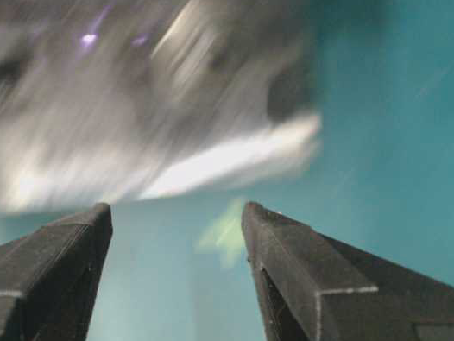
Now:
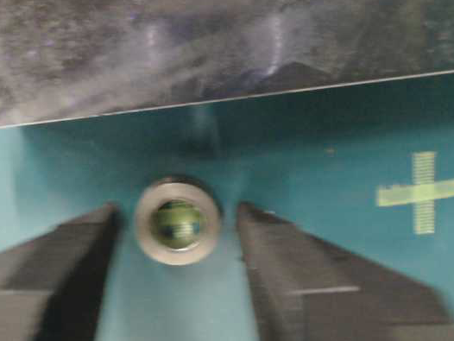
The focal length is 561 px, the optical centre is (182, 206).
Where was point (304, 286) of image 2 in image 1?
on the gripper
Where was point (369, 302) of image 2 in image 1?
on the gripper
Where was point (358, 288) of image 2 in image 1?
on the gripper
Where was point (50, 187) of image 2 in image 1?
out of view
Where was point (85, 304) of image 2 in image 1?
on the gripper
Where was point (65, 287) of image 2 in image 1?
on the gripper
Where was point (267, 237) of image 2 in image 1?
on the gripper
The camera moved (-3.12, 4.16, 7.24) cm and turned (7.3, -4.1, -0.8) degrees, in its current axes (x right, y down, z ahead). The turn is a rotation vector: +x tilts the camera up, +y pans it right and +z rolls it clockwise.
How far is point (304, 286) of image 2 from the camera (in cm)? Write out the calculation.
Same point in image 1: it moves with the camera, so can't triangulate
Depth by eye: about 9.4 cm
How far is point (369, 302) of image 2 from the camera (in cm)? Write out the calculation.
Same point in image 1: it moves with the camera, so can't triangulate
Depth by eye: about 8.6 cm
